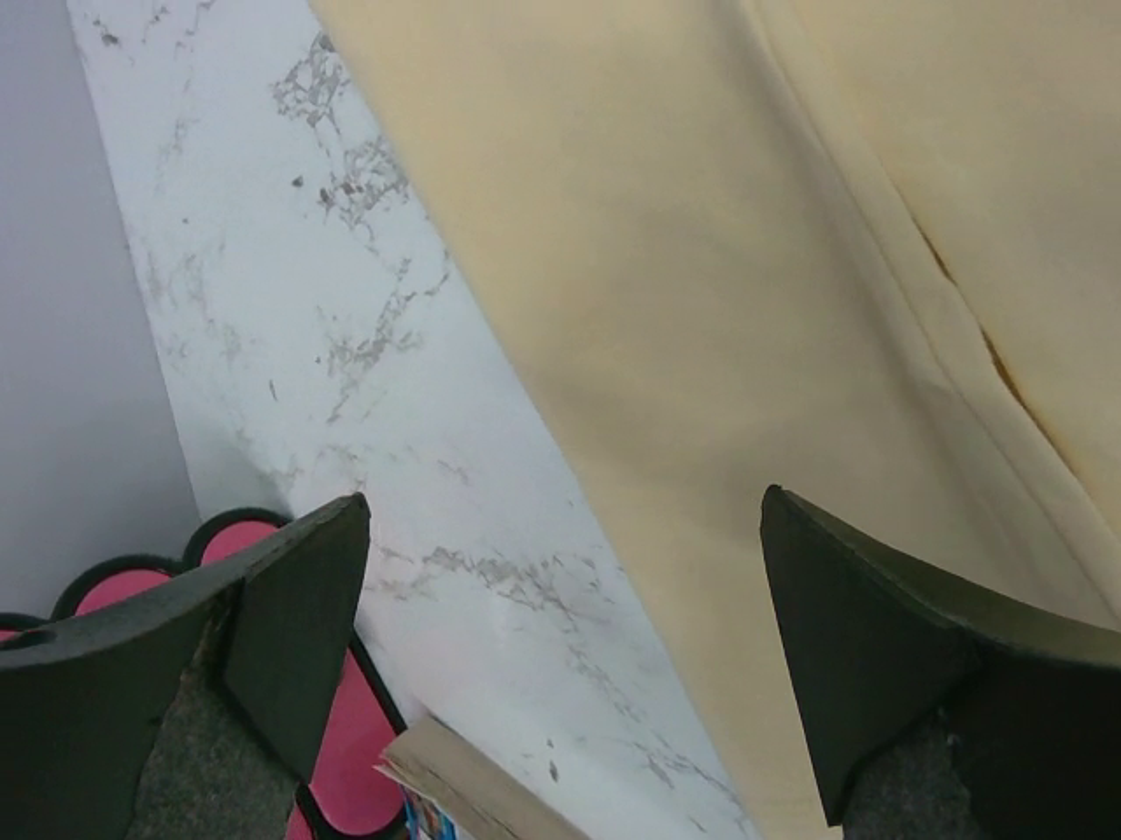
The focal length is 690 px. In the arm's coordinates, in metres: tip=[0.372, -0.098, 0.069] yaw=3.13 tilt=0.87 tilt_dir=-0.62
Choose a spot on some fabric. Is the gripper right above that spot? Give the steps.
Fabric: at (722, 305)
Where the gripper would land: (702, 432)
Error right in the picture ≈ 0.003 m
Error up in the picture ≈ 0.035 m
Picture right, in the arm's axes = (cos(yaw), sin(yaw)) = (cos(3.13), sin(3.13)) = (-1.000, 0.012)
Picture up, in the arm's axes = (-sin(yaw), cos(yaw)) = (-0.012, -1.000)
Move = error right × picture right + error up × picture up = 0.003 × (-1.000, 0.012) + 0.035 × (-0.012, -1.000) = (-0.003, -0.035) m
New position = tip + move = (0.372, -0.098) + (-0.003, -0.035) = (0.369, -0.133) m
Distance to move = √((-0.003)² + (-0.035)²) = 0.035 m
Lined up (within 0.02 m)? 0.035 ≥ 0.02, so no
